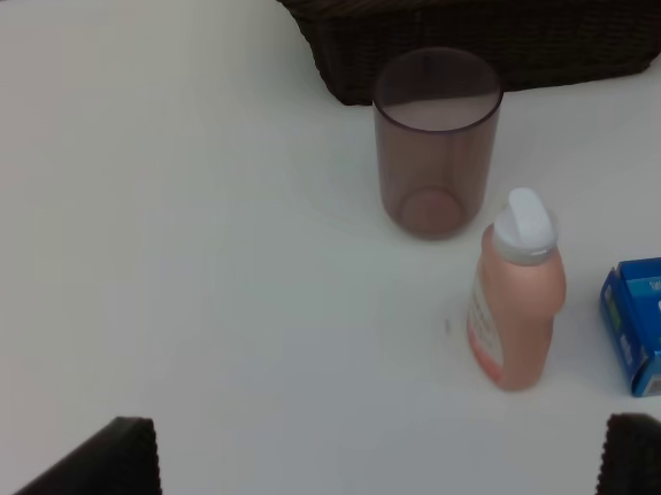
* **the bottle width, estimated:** 5 cm
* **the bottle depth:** 32 cm
